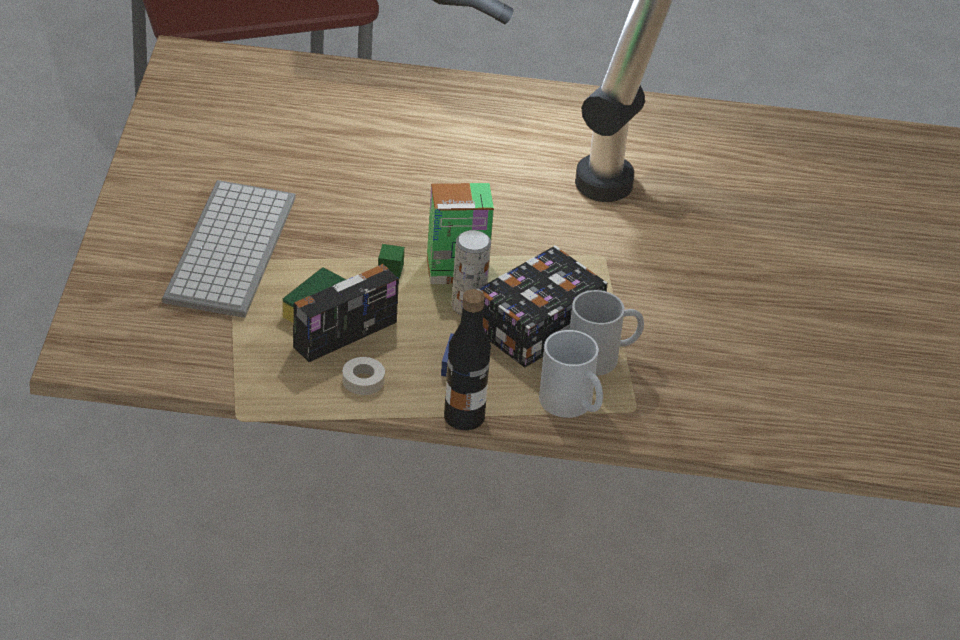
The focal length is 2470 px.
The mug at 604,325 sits 363 cm from the camera.
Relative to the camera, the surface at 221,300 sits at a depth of 374 cm.
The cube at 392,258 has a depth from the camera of 381 cm.
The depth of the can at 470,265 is 370 cm.
